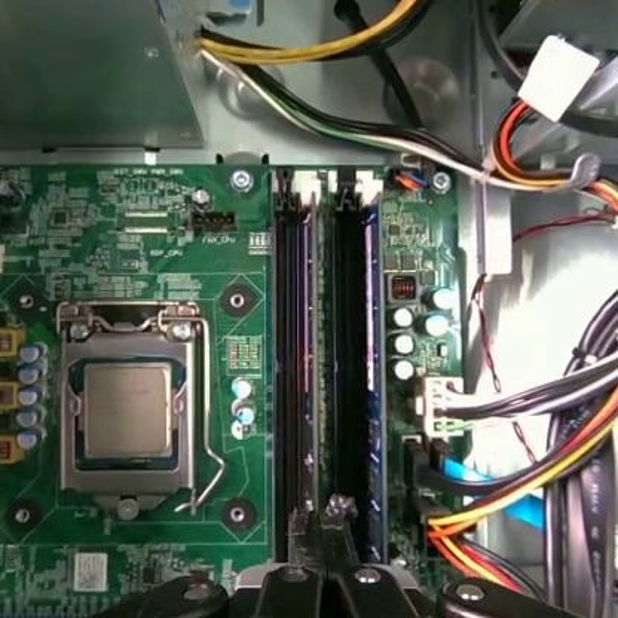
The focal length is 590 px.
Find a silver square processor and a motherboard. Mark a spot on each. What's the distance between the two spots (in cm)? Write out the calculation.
Silver square processor: pixel (128, 415), depth: about 20.2 cm
Motherboard: pixel (88, 375), depth: about 20.3 cm
Difference in the image plane: about 2.0 cm
Depth difference = 20.3 - 20.2 = 0.1 cm
Total distance = sqrt(difference in the image plane^2 + depth difference^2) = sqrt(2.0^2 + 0.1^2) = 2.0 cm
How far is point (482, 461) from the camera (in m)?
0.220
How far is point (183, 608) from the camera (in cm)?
9.1
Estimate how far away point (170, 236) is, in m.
0.212
